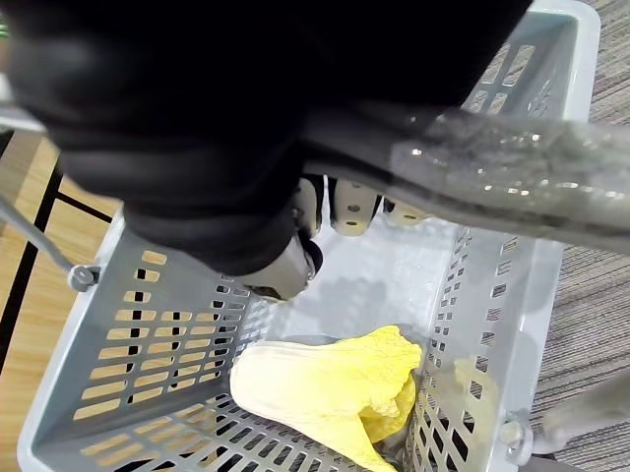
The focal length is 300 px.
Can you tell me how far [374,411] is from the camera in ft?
0.86

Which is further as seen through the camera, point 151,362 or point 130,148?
point 151,362

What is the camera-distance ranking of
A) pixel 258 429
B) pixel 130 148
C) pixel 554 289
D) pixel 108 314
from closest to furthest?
pixel 130 148 < pixel 554 289 < pixel 108 314 < pixel 258 429

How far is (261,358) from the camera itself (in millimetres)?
314

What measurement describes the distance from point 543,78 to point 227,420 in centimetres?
37.0

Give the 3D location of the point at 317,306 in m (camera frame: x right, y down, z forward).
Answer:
(0.012, 0.072, 0.363)

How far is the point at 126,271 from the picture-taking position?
0.22 m

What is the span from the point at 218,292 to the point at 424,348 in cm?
22.7

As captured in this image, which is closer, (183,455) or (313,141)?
(313,141)

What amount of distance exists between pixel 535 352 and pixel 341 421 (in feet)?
0.59

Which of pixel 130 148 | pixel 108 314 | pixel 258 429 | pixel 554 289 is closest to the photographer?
pixel 130 148

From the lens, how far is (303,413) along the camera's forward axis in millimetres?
271

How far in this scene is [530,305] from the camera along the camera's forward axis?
0.13 metres

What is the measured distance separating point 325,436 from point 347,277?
167 mm

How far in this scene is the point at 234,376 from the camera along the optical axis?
0.32 m

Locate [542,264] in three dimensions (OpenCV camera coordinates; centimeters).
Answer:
(10.6, 0.7, 13.4)

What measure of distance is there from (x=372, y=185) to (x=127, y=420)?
0.29 m

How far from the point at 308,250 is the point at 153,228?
0.186 feet

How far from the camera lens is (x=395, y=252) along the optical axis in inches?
13.80

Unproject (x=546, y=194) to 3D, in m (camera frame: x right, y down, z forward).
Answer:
(0.037, -0.008, 0.046)

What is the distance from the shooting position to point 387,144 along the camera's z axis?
53mm

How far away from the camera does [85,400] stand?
0.22 meters

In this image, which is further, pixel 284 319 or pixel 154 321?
pixel 284 319
